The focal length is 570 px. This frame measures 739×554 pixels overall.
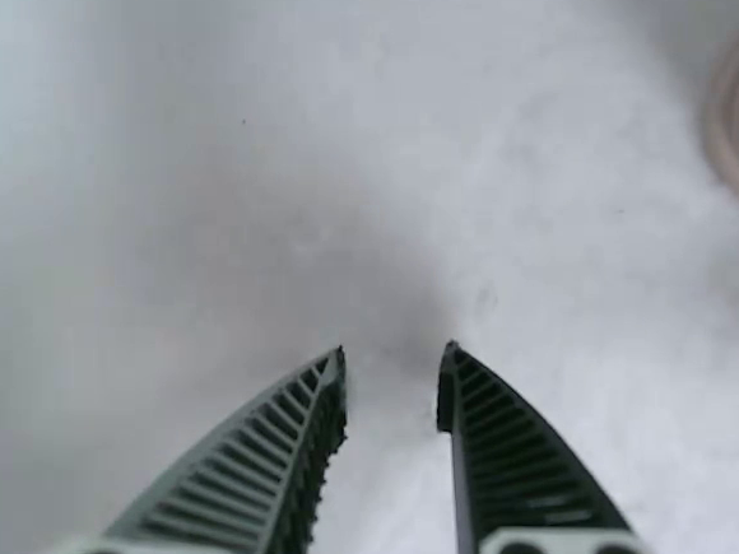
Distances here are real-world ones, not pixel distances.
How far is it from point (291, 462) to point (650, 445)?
0.280ft

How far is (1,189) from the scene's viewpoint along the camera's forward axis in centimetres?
14.5

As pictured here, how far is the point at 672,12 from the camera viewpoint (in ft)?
0.41

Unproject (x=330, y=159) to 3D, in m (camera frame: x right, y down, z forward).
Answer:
(-0.009, -0.028, 0.135)

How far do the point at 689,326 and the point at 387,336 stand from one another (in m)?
0.07

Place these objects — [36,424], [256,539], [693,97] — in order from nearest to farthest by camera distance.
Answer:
[256,539], [693,97], [36,424]

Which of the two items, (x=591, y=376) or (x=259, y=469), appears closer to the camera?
(x=259, y=469)

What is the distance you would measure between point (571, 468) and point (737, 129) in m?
0.08

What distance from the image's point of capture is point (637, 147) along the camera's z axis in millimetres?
126

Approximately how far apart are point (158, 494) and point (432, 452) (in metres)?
0.07

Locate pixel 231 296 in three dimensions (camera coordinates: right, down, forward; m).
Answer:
(-0.033, 0.005, 0.140)

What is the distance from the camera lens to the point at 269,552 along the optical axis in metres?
0.08

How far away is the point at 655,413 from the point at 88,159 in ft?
0.48

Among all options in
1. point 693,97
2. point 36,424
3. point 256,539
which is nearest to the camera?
point 256,539

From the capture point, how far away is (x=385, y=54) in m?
0.13

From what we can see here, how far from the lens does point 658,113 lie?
4.94 inches

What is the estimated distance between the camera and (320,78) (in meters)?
0.13

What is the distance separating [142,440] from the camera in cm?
14.5

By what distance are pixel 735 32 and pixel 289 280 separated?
0.11 m

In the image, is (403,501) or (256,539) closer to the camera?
(256,539)

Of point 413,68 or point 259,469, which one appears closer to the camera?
point 259,469

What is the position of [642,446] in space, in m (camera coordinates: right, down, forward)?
(0.062, 0.038, 0.130)

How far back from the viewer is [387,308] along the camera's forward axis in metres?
0.14
